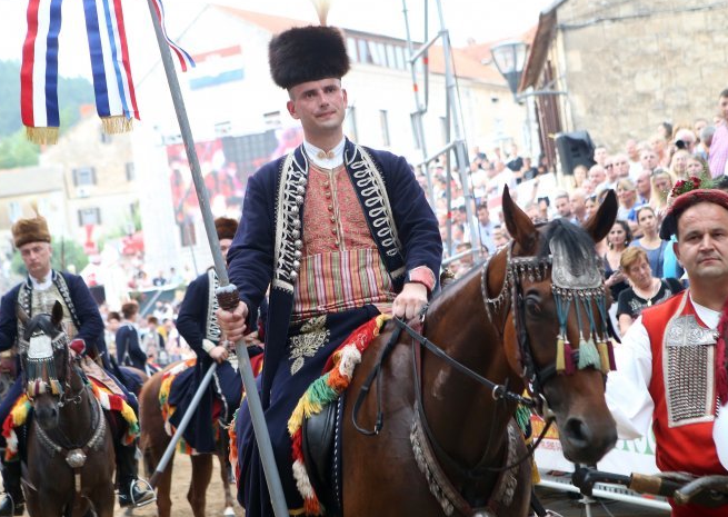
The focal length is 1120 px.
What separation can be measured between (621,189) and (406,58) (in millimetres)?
3265

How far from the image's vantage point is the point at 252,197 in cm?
524

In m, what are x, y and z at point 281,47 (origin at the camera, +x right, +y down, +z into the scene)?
(-0.39, -1.00, 5.28)

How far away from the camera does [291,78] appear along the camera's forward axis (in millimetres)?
5216

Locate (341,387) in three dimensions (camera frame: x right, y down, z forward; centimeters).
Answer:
(-10, 56, 482)

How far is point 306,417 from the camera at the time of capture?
191 inches

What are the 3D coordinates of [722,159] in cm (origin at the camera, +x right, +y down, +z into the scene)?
(376, -104, 1180)

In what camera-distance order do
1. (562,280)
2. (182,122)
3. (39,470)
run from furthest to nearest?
(39,470) → (182,122) → (562,280)

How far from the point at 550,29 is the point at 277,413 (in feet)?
76.7

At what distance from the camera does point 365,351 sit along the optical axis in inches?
192

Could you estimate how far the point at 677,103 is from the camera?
910 inches

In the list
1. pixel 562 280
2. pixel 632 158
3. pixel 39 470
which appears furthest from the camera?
pixel 632 158

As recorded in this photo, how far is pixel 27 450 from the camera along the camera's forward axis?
348 inches

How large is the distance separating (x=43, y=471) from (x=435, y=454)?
4.98m

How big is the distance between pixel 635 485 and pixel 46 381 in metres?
5.54

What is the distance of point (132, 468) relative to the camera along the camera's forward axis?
10.2m

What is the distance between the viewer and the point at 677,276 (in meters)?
9.60

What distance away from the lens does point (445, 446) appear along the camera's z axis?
14.7 ft

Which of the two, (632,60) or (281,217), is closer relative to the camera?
(281,217)

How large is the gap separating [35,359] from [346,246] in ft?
12.9

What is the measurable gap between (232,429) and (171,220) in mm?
63195

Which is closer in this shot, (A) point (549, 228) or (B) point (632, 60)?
(A) point (549, 228)
